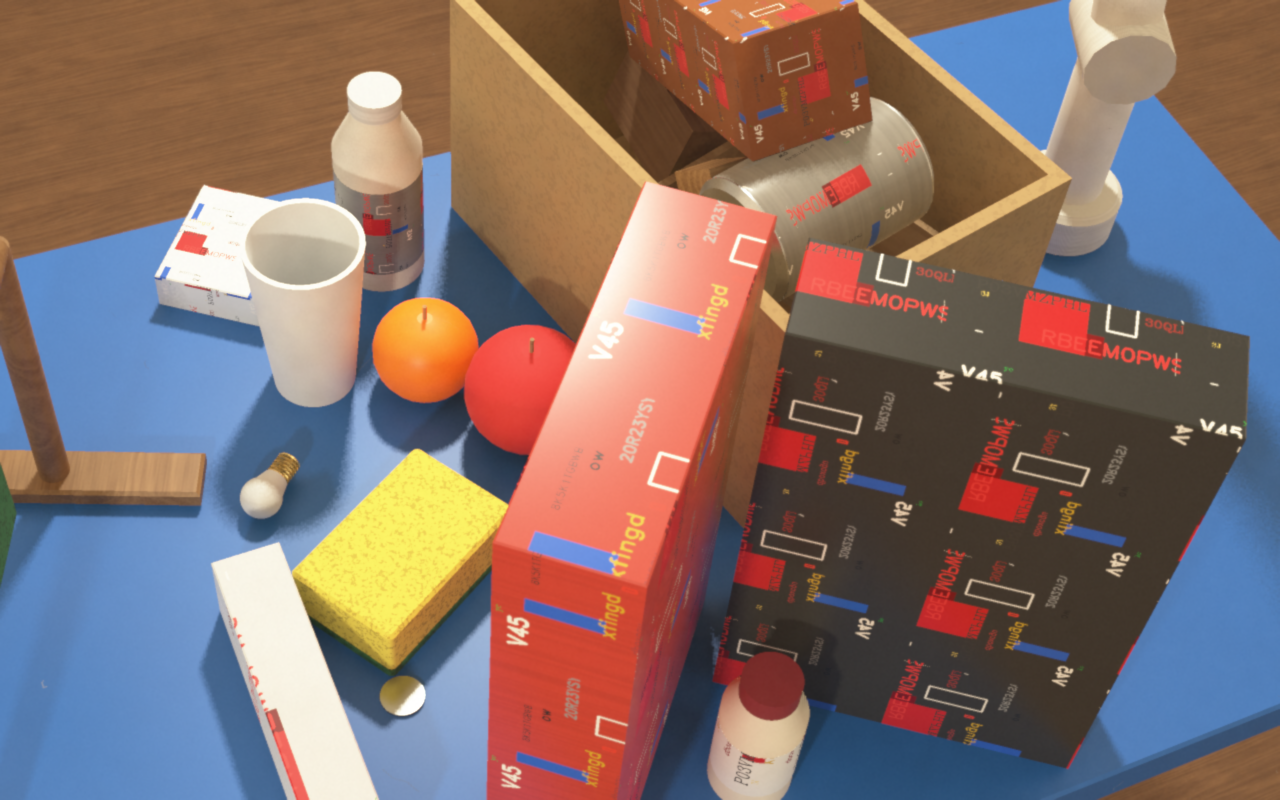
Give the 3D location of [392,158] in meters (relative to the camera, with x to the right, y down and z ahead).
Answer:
(-0.141, -0.137, 1.064)

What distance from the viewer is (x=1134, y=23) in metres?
1.069

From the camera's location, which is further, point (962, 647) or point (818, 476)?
point (962, 647)

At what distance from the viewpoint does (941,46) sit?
1.324 m

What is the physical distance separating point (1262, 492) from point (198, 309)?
0.637 m

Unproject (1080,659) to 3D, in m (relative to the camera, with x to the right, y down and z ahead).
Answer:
(0.210, 0.124, 0.895)

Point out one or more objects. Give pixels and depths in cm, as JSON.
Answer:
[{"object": "cup", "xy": [307, 314], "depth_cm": 100.8}, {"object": "bottle", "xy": [381, 180], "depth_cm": 106.9}]

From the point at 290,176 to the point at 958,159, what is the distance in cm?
132.8

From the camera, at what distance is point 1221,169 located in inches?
93.30

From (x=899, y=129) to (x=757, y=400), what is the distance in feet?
0.533

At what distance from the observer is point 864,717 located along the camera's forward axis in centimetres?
98.0

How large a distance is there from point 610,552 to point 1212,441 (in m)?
0.259

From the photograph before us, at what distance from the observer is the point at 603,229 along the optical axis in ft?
3.383

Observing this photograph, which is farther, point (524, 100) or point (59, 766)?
point (524, 100)

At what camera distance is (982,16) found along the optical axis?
252.3 cm

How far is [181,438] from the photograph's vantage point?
106.2 centimetres

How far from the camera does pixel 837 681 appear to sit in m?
0.960

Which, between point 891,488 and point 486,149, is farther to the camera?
point 486,149
